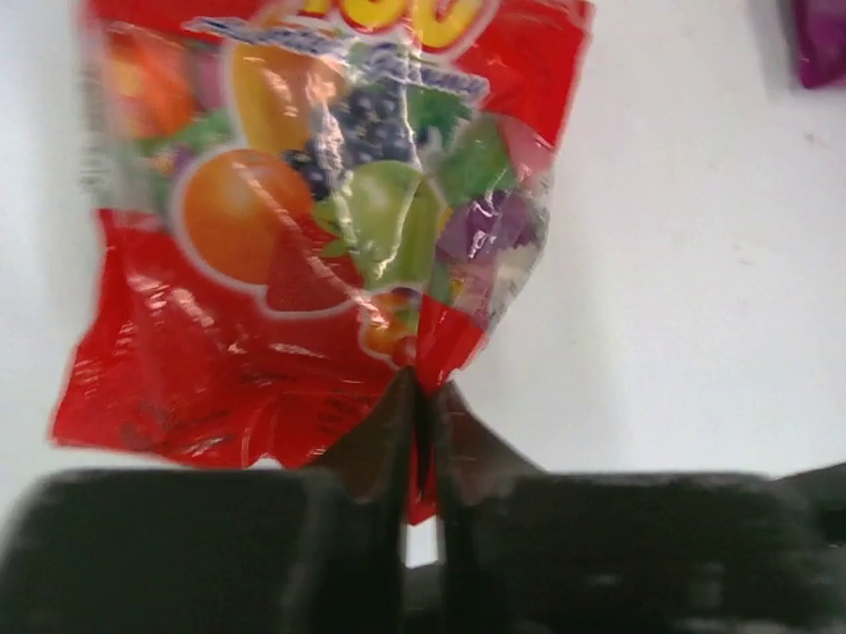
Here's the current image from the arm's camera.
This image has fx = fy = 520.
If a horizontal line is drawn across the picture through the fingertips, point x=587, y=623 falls below it.
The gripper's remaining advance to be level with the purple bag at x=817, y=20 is 11.7 centimeters.
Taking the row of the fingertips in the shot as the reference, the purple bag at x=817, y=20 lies above it.
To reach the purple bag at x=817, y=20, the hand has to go right.
